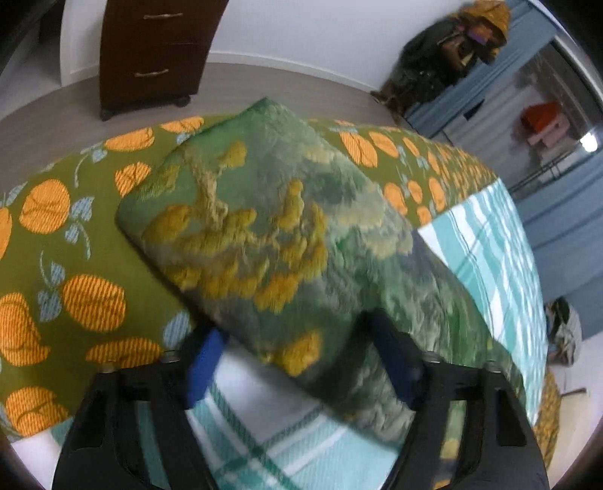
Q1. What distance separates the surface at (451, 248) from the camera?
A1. 24.2 cm.

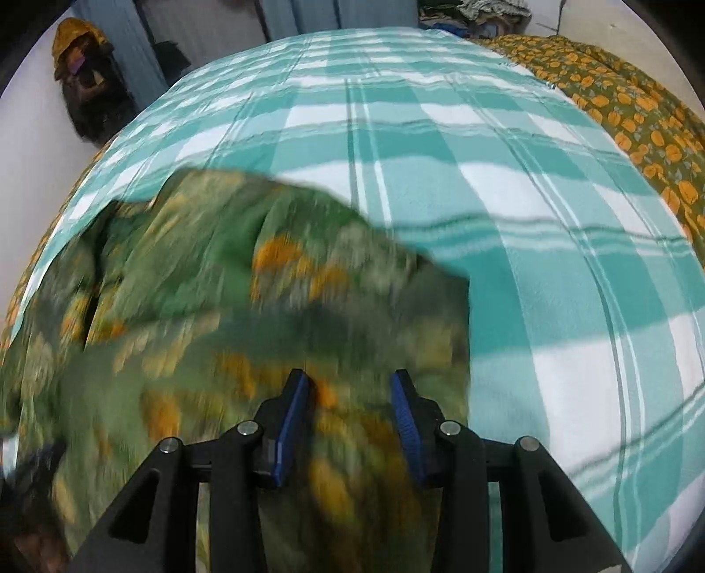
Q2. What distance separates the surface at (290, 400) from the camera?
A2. 8.4 cm.

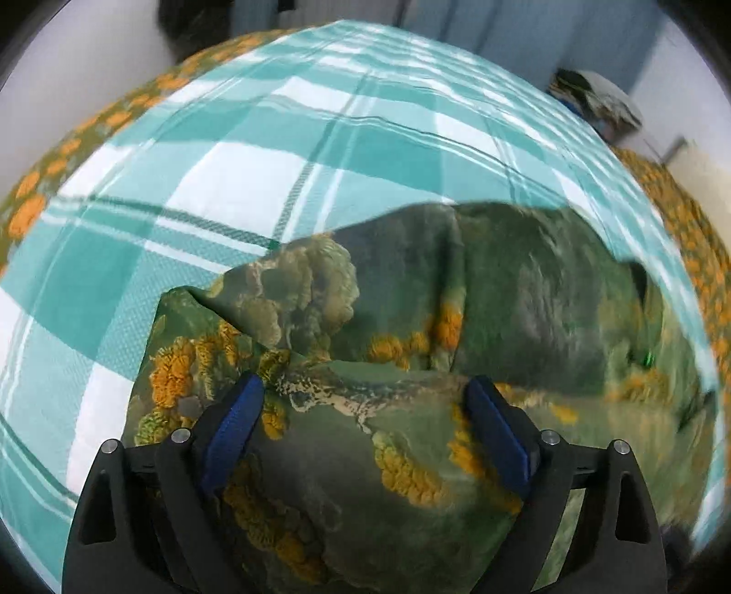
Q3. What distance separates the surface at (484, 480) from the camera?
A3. 6.9 cm.

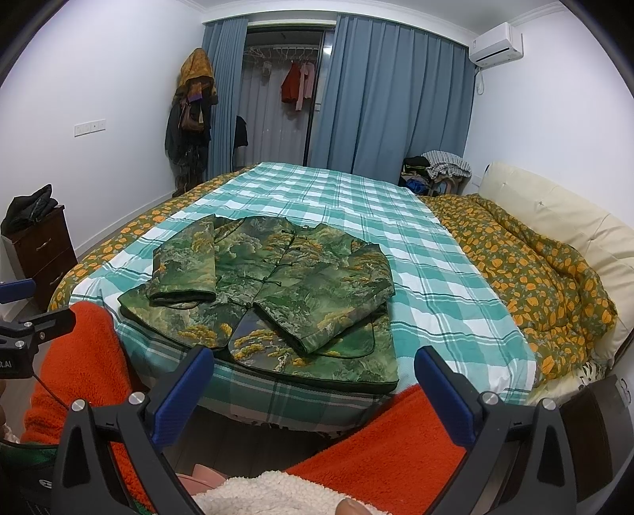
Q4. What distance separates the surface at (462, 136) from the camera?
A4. 211.5 cm.

